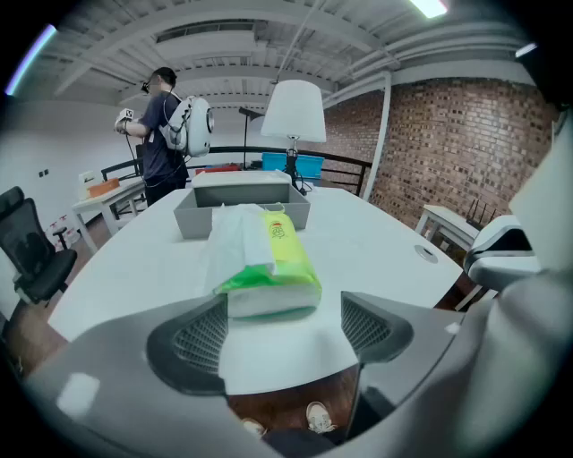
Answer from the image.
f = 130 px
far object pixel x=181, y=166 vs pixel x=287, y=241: pixel x=181, y=166
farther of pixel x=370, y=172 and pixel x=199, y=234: pixel x=370, y=172
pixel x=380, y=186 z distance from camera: 197.5 cm
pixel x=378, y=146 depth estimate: 177.3 cm
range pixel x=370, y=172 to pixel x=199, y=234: 274.8 cm
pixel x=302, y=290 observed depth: 10.9 cm
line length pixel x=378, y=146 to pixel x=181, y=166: 263.6 cm
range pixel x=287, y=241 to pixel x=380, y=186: 255.9 cm
